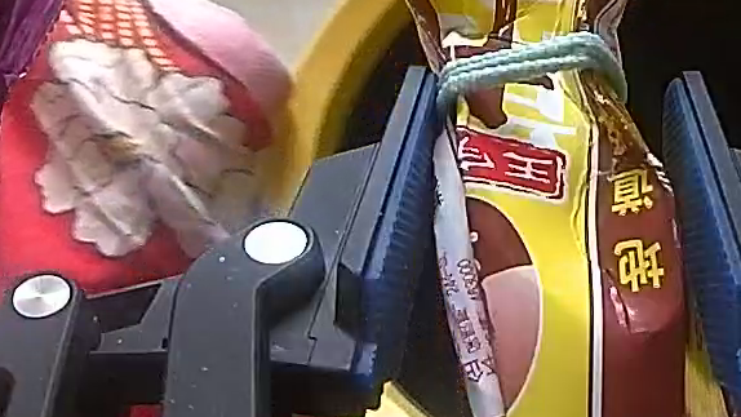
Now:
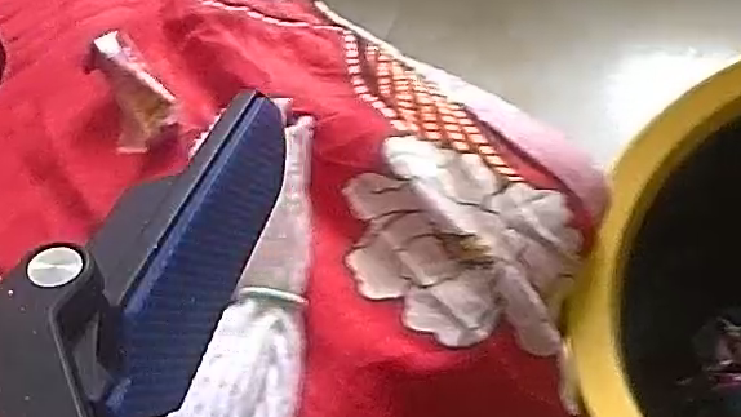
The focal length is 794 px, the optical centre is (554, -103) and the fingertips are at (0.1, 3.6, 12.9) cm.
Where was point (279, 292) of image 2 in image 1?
out of view
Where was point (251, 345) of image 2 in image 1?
out of view
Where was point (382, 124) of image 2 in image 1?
[58, 31]
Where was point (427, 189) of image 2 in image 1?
[83, 90]
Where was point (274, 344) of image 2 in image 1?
out of view
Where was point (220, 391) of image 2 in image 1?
out of view
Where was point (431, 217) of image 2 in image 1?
[86, 119]
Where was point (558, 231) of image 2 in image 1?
[213, 121]
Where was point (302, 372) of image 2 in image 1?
out of view
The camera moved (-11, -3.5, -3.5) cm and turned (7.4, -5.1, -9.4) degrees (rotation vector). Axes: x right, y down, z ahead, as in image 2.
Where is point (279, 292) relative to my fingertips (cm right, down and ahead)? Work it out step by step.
Same point in image 1: out of view, so can't triangulate
Depth ≈ 23.9 cm
Right of the camera ≈ -9.5 cm
Down from the camera ≈ 13.7 cm
Offset = (right, down, depth) - fingertips = (-9.5, 13.7, 23.9) - (0.1, 3.6, 12.9) = (-9.6, 10.1, 11.0) cm
Between the fingers? no
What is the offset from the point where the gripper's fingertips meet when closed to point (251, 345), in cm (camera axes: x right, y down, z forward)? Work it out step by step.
Same point in image 1: out of view, so can't triangulate
Depth ≈ 21.9 cm
Right of the camera ≈ -10.1 cm
Down from the camera ≈ 14.9 cm
Offset = (right, down, depth) - fingertips = (-10.1, 14.9, 21.9) - (0.1, 3.6, 12.9) = (-10.2, 11.3, 9.0) cm
Between the fingers? no
